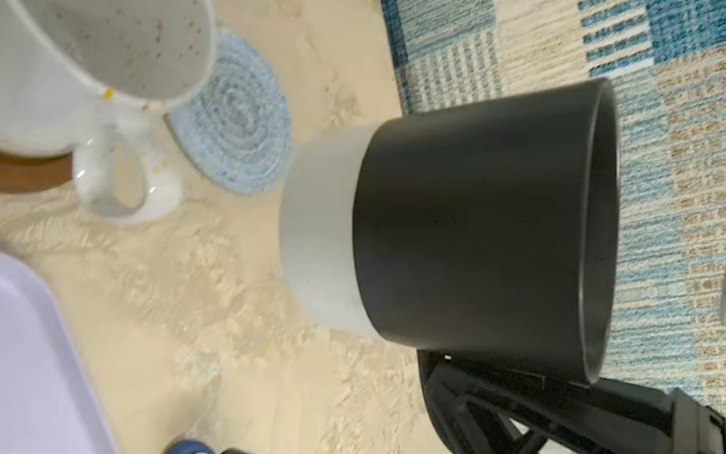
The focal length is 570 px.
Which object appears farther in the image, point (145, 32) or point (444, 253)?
point (145, 32)

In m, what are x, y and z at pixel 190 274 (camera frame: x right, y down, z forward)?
(-0.102, 0.030, 0.364)

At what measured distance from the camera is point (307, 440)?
411 mm

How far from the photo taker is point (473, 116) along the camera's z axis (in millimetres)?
178

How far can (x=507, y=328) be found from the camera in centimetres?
16.1

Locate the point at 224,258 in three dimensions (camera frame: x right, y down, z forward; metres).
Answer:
(-0.087, 0.022, 0.388)

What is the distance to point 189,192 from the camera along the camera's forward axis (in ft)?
1.237

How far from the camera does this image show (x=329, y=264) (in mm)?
194

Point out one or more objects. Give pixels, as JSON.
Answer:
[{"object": "pale base band", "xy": [479, 224]}]

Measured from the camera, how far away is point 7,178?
0.941 ft

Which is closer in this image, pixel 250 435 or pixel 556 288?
pixel 556 288

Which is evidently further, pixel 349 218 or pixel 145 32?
pixel 145 32

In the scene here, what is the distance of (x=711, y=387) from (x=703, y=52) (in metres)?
0.294

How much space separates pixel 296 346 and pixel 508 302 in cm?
28.6

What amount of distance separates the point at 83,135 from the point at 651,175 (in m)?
0.478

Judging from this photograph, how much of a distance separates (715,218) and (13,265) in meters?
0.530

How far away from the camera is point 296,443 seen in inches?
15.79

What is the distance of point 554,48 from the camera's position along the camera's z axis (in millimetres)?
581
